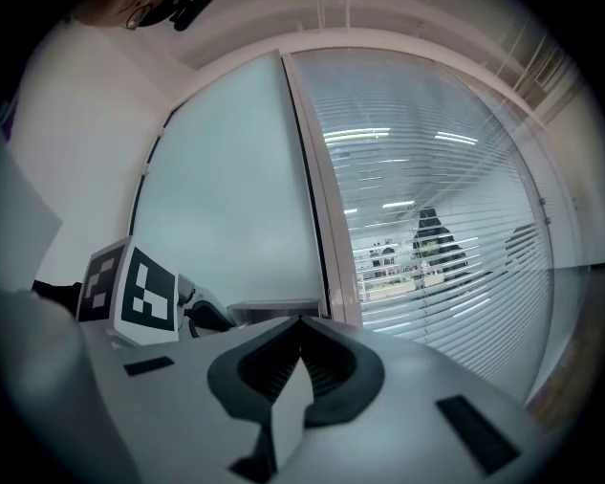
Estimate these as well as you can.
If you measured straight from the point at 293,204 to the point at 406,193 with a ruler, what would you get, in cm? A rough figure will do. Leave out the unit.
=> 27
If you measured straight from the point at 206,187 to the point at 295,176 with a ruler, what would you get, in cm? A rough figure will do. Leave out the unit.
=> 29
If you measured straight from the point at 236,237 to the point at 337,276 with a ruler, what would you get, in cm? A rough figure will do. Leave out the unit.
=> 26
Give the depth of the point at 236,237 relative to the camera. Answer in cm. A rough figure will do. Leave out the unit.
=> 35
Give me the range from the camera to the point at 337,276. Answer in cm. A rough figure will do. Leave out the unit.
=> 27
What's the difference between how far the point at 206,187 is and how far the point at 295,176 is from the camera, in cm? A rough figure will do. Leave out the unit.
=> 5
